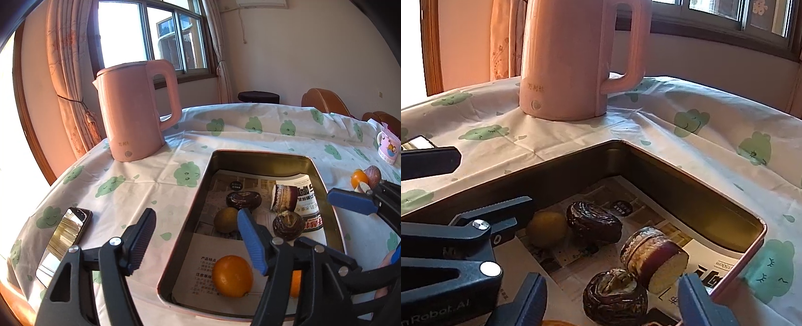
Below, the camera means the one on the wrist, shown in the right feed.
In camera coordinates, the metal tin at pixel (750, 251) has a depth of 14.4 cm.
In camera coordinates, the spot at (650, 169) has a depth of 24.1 cm.
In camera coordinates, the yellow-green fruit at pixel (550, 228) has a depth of 18.6 cm.
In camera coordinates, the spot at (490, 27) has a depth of 89.7 cm.
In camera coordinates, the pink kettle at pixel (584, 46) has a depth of 37.4 cm.
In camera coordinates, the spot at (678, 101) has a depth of 40.8 cm.
